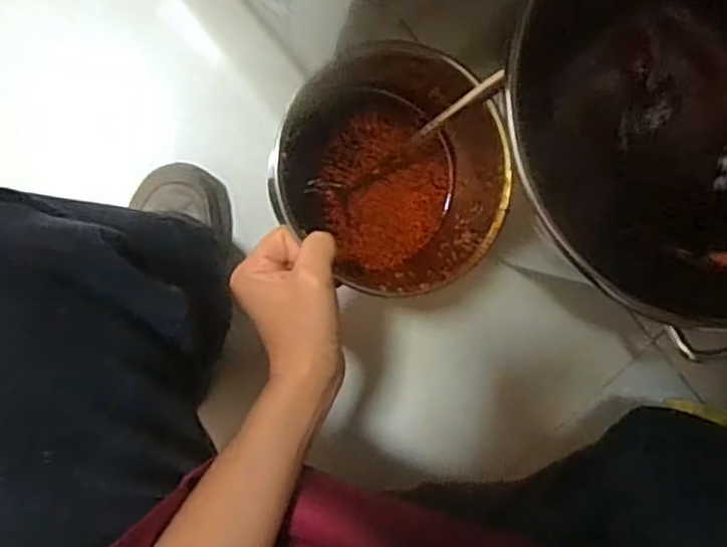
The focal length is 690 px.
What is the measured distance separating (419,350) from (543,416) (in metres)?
0.158

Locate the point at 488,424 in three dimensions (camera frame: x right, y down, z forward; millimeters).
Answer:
(138, 167, 764)

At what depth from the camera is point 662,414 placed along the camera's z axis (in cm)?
59.0

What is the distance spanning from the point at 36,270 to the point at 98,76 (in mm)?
504

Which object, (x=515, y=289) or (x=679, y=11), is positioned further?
(x=515, y=289)

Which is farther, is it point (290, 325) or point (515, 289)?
point (515, 289)

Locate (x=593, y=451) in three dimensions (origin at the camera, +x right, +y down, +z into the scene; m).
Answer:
(0.200, 0.155, 0.601)

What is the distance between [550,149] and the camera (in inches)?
26.84

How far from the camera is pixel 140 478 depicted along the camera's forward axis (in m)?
0.358

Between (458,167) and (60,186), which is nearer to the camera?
(458,167)

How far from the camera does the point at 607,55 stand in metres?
0.648

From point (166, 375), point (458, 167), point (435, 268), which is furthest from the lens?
point (458, 167)

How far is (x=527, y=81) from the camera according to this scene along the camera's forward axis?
2.139ft

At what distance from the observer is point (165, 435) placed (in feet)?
1.213

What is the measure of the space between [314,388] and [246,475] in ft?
0.201

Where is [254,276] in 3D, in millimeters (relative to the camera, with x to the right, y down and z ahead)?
(-66, 2, 421)

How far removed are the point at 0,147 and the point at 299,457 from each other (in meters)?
0.480

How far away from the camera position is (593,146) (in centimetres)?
68.0

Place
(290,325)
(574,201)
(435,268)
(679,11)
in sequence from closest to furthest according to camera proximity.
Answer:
1. (290,325)
2. (435,268)
3. (679,11)
4. (574,201)

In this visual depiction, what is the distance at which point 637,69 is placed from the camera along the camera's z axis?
65.1 centimetres

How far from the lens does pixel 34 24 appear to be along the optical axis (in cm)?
66.2

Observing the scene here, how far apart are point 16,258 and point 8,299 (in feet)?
0.053

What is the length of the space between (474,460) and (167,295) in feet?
1.659
